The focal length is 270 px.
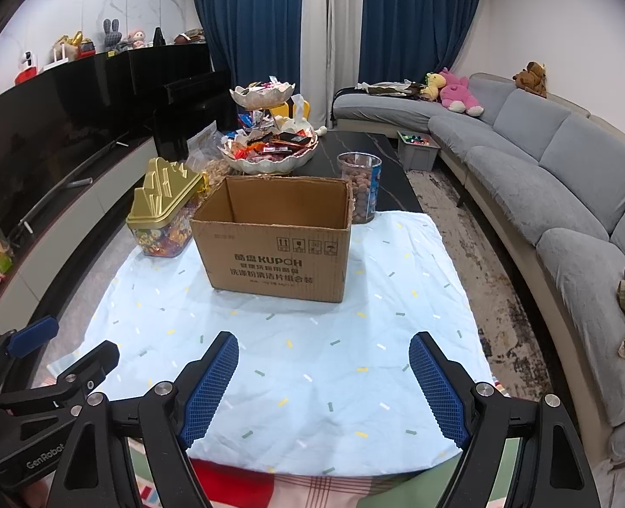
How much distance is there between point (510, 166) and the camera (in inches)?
34.87

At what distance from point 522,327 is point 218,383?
112.3 cm

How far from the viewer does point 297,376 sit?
0.336 m

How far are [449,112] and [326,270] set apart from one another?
6.873ft

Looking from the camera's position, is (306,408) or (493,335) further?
(493,335)

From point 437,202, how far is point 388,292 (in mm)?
1210

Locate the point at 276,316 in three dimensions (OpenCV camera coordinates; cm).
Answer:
(-5.8, 9.8, 41.1)

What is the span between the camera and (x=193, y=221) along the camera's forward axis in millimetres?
352

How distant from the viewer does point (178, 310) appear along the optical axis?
418mm

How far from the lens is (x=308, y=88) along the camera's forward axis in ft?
7.456

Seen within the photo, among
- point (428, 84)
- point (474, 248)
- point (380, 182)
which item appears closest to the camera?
point (380, 182)

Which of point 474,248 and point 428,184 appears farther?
point 428,184

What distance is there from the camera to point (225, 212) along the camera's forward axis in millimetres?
478

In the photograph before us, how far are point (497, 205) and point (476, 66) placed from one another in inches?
89.47

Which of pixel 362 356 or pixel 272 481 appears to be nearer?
pixel 272 481

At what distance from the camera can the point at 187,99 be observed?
63.16 inches

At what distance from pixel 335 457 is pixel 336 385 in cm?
10.2

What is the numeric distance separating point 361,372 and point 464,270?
0.903 m

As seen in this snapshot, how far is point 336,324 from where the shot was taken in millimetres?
397

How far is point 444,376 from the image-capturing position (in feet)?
0.262

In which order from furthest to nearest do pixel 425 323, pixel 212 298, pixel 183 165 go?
1. pixel 183 165
2. pixel 212 298
3. pixel 425 323

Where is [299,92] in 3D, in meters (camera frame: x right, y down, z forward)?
(-0.149, -1.618, 2.305)

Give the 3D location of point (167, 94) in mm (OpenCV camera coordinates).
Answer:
(-975, -1062, 1332)
